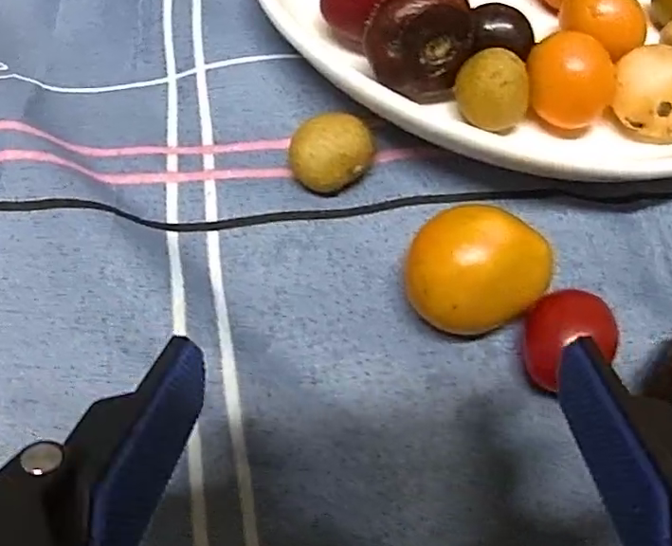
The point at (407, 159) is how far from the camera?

0.198 m

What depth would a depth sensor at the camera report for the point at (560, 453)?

0.154 m

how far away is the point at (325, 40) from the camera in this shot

0.212 m

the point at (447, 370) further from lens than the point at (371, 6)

No

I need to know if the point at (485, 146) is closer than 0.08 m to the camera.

No

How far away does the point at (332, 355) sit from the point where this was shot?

0.168 m

